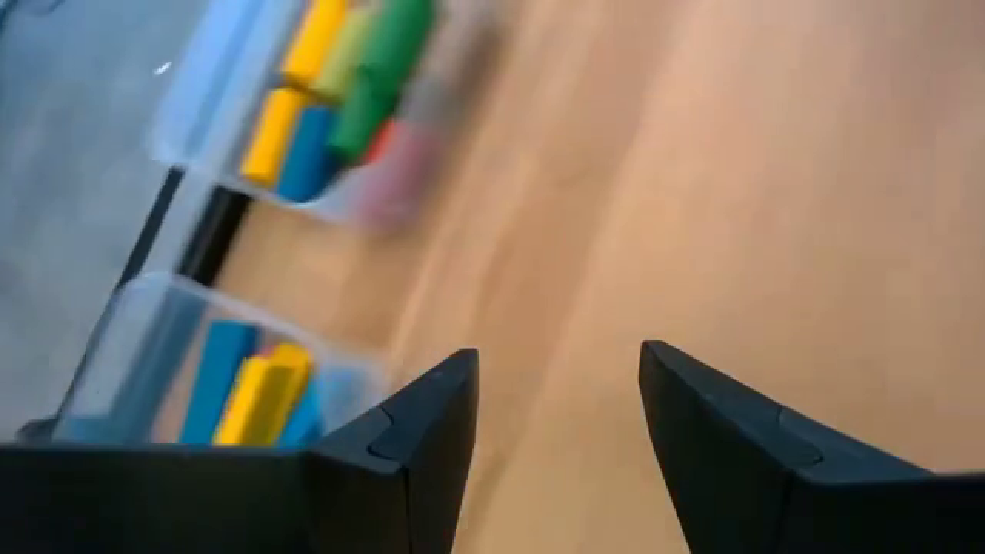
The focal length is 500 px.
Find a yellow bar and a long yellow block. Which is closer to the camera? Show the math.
Yellow bar: at (285, 102), depth ≈ 32.4 cm
Long yellow block: at (271, 379), depth ≈ 27.8 cm
Depths: 27.8 < 32.4
Answer: long yellow block
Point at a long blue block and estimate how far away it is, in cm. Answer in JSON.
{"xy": [234, 336], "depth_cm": 29.4}
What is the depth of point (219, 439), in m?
0.27
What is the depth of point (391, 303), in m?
0.31
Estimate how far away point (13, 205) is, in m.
1.81
